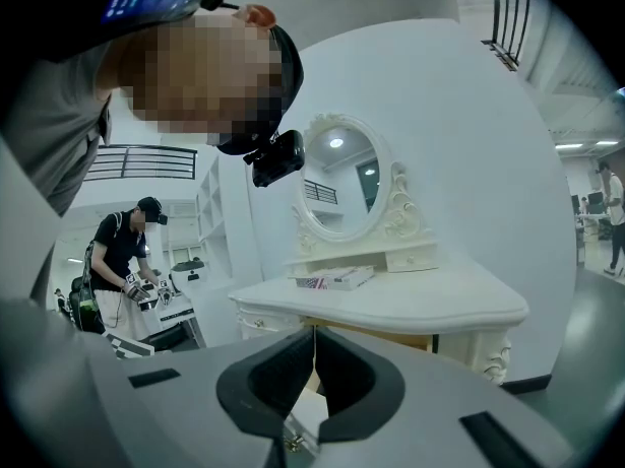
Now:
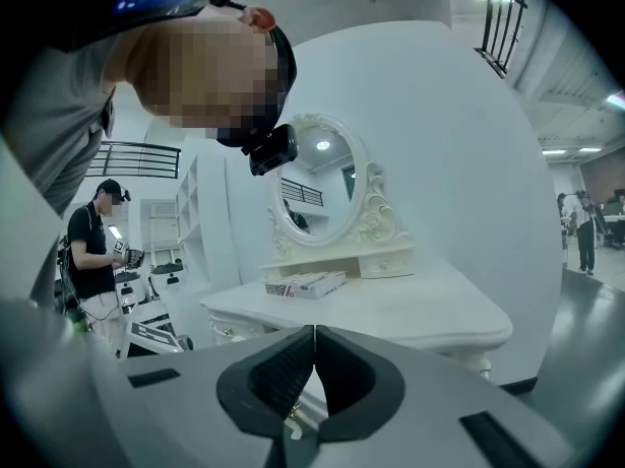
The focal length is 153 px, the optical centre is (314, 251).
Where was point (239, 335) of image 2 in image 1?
[271, 327]
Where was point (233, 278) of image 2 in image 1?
[256, 274]
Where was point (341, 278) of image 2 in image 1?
[370, 272]
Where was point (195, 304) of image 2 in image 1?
[220, 299]
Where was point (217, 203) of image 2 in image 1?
[240, 202]
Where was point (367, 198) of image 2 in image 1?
[391, 196]
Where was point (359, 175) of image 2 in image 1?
[383, 174]
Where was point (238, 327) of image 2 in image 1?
[270, 318]
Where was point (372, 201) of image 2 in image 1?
[396, 199]
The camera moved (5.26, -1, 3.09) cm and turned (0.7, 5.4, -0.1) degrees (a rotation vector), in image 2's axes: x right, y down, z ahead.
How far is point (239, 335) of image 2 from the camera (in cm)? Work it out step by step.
Same point in image 1: (271, 327)
Lens distortion: too large to triangulate
Depth by eye ≈ 45.5 cm
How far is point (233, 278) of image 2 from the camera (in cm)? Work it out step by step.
Same point in image 1: (256, 274)
Lens distortion: too large to triangulate
Depth by eye ≈ 111.9 cm
